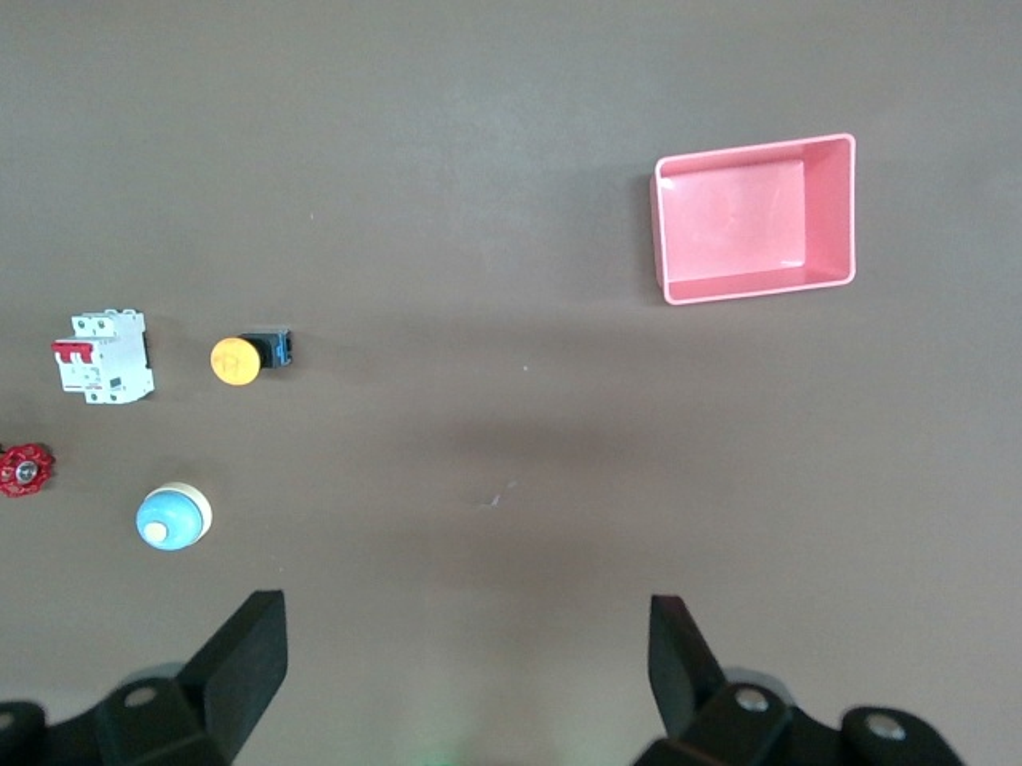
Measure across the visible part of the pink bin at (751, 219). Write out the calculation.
True size ≈ 15.0 cm
Opposite edges: (653, 232), (853, 208)
Size in pixels = √((853 − 653)² + (232 − 208)²) = 201 px
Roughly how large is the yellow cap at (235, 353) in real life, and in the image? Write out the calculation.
True size ≈ 3.8 cm
Opposite edges: (235, 337), (235, 385)
Size in pixels = 385 − 337 = 48 px
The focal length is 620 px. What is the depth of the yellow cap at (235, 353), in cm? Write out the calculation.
Distance = focal length × true size ÷ size in pixels = 620 × 3.8 ÷ 48 = 49.1 cm
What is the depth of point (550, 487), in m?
0.593
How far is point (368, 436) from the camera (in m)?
0.586
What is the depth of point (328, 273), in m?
0.548
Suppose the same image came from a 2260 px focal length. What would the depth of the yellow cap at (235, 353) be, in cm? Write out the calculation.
Distance = focal length × true size ÷ size in pixels = 2260 × 3.8 ÷ 48 = 178.9 cm
